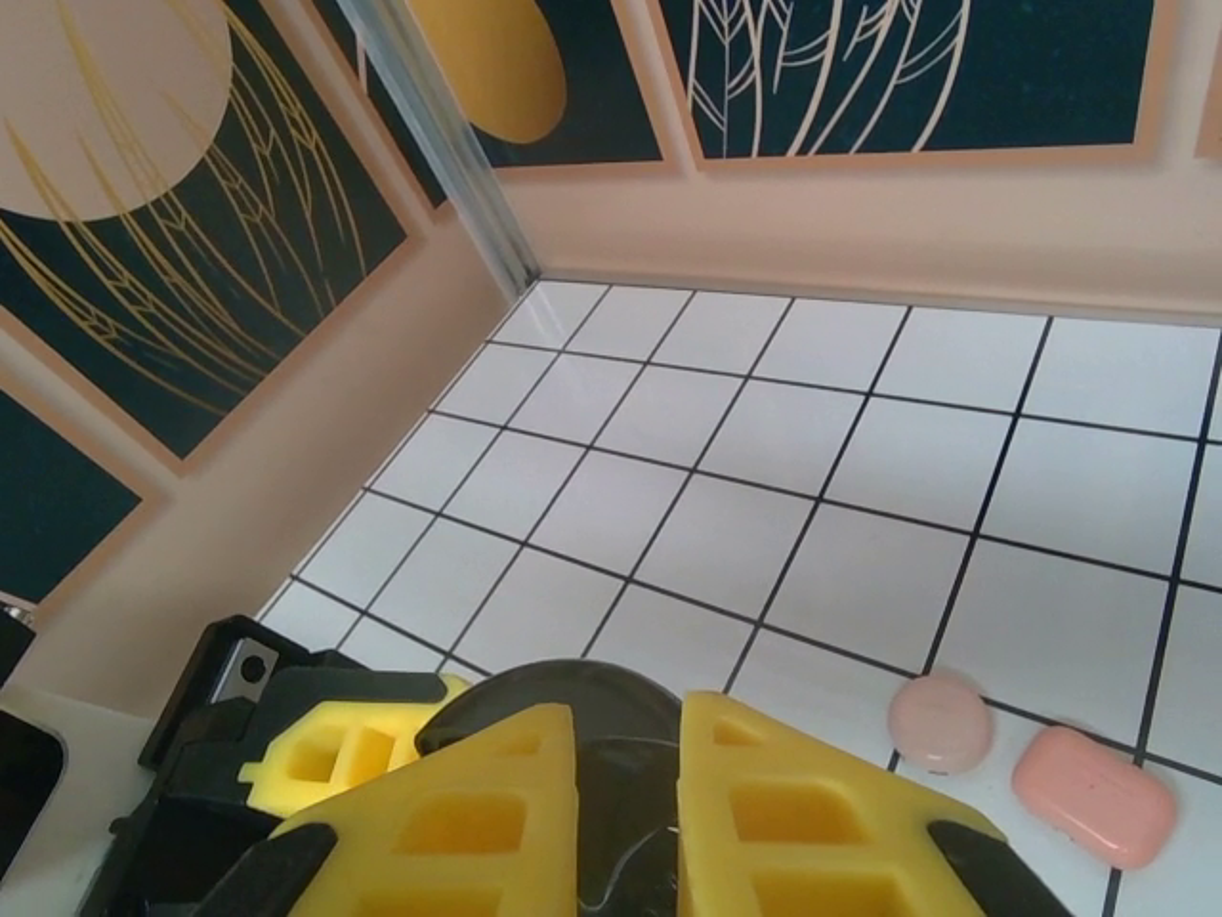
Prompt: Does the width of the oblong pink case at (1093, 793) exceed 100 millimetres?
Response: Nope

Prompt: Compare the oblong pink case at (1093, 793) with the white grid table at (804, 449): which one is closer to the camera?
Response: oblong pink case

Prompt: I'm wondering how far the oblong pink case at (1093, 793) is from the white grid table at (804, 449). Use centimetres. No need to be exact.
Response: 27

